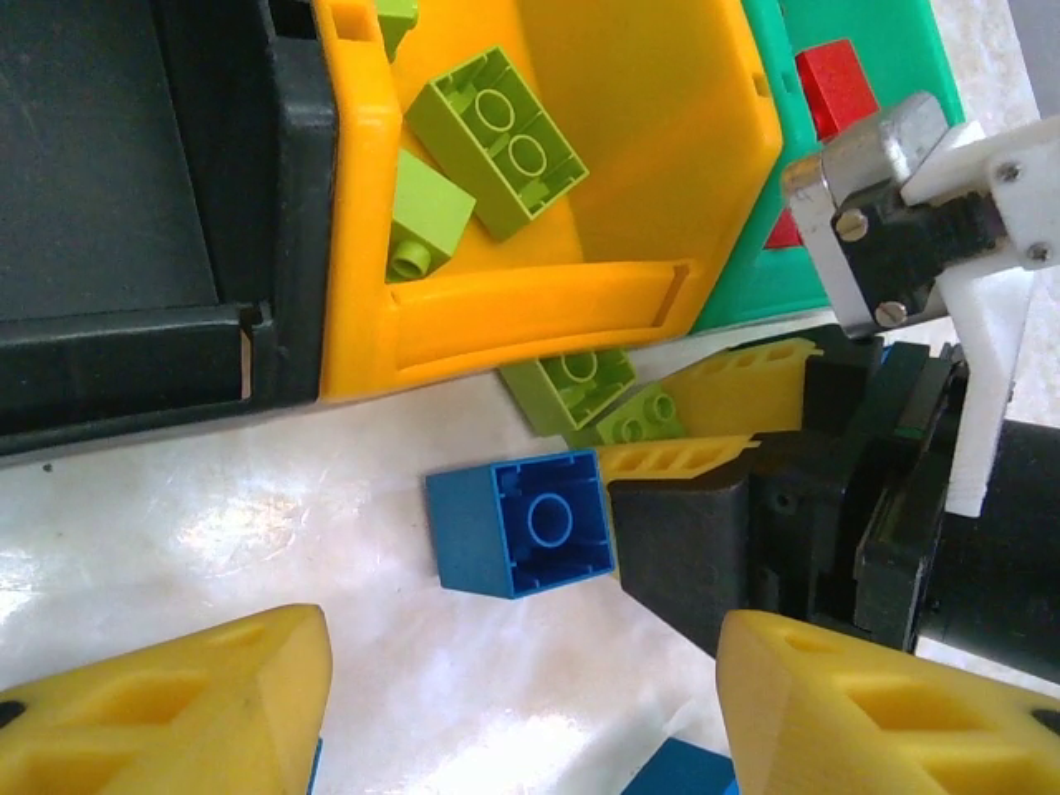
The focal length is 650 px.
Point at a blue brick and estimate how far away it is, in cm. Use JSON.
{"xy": [522, 527], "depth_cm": 16.4}
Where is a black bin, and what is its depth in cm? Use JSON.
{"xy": [101, 168], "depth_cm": 15.5}
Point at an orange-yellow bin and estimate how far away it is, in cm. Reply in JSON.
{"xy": [530, 315], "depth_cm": 16.8}
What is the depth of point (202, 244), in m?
0.163
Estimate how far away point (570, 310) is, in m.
0.176
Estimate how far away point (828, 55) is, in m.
0.235
